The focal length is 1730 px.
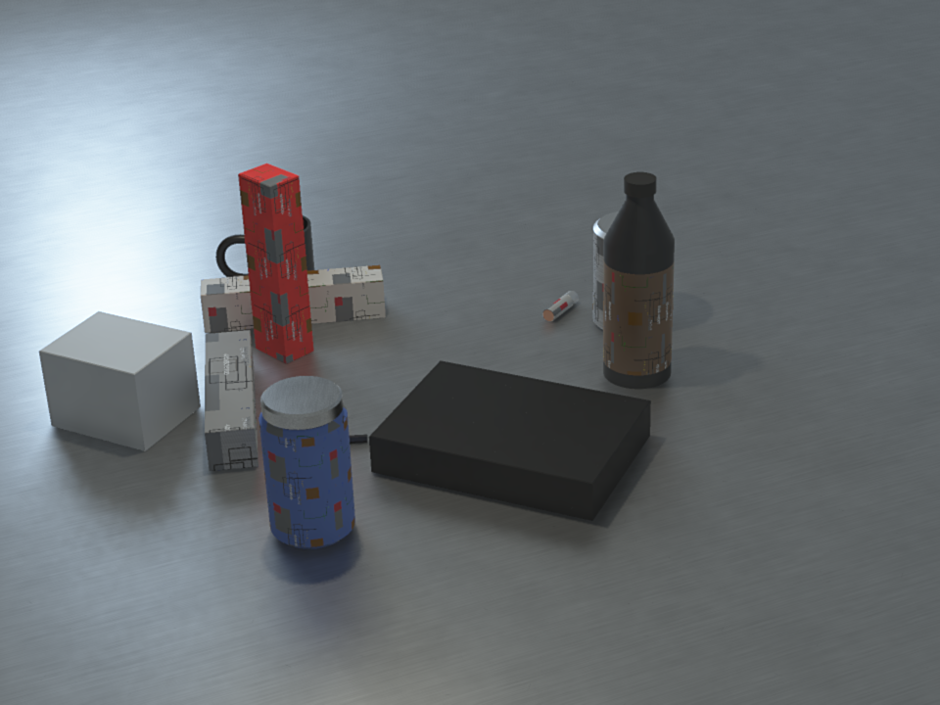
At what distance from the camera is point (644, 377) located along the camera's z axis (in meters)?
1.655

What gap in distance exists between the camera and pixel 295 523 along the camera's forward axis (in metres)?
1.426

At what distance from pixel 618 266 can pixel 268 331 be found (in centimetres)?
36.3

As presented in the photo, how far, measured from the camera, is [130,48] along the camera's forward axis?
8.565ft

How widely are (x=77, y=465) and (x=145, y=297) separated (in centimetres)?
33.9

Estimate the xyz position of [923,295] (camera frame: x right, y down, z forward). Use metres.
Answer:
(0.475, -0.060, 1.815)

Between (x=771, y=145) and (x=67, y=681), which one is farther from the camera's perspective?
(x=771, y=145)

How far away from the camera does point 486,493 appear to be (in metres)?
1.500

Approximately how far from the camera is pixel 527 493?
1.482m

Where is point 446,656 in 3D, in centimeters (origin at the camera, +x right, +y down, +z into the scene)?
(-1.8, 23.0, 131.3)

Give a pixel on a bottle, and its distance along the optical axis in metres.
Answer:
[638, 290], 1.610 metres

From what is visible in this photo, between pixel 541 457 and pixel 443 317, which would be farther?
pixel 443 317

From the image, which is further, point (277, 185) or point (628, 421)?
point (277, 185)

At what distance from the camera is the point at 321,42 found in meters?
2.607

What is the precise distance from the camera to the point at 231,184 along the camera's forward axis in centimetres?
213.5

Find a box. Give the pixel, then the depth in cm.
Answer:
[230, 401], 158.0 cm

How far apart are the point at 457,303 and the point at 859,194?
53.7 centimetres

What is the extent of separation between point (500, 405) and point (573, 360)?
17.1cm

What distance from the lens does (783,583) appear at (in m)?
1.381
